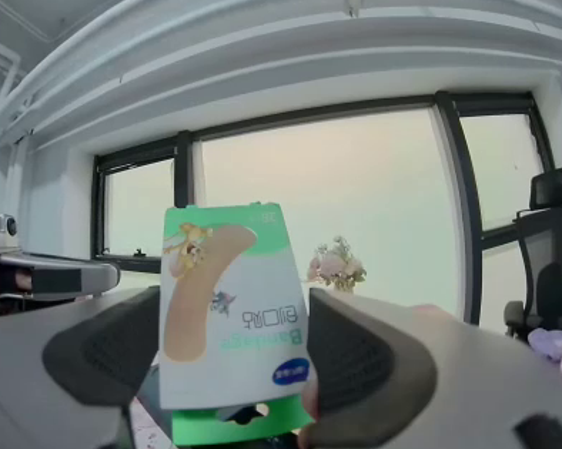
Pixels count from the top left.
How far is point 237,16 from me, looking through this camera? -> 25.1 in.
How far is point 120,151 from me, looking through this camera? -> 53.1 in.
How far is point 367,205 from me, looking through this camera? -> 48.8 in.
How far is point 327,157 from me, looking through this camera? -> 49.6 in.
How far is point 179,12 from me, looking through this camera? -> 21.6 in.
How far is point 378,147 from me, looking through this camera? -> 48.2 in.
